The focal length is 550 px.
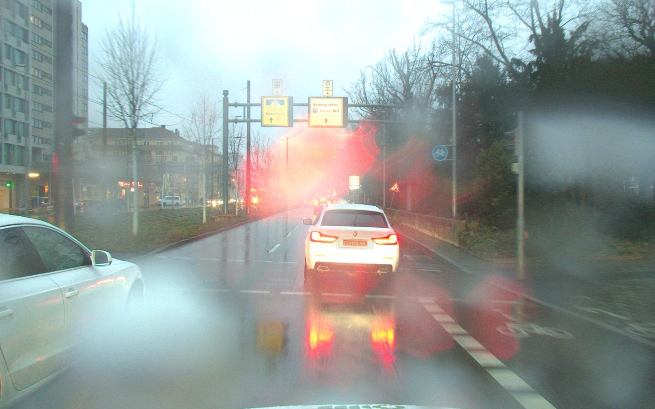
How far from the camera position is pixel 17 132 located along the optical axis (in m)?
8.61

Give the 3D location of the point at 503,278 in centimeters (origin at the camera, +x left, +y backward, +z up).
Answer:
(-380, -1227, -164)

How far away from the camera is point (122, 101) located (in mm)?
18143

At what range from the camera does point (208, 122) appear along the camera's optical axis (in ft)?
105

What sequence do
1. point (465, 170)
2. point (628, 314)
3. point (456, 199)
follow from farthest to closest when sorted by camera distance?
1. point (456, 199)
2. point (465, 170)
3. point (628, 314)

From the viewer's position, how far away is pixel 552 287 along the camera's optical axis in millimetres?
10964

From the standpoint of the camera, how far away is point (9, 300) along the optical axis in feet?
11.6

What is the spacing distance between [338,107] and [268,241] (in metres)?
23.8

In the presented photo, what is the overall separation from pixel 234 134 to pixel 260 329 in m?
11.0

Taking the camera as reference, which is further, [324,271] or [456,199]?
[456,199]

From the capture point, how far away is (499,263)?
1442 cm

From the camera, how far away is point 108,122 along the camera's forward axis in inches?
704

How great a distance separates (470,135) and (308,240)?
15.1 m

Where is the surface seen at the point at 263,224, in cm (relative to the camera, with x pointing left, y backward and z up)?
(413, -3275, -131)

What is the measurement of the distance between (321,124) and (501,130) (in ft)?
42.6

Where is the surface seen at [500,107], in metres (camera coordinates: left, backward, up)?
(-6.91, -22.66, 3.68)

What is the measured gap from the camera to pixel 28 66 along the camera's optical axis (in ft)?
28.1

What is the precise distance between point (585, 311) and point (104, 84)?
15361mm

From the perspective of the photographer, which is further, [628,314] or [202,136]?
[202,136]

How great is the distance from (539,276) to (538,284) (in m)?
0.92

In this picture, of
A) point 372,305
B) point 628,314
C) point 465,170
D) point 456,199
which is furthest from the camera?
point 456,199

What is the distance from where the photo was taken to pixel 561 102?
85.2ft

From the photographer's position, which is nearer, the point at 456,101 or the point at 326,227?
the point at 326,227
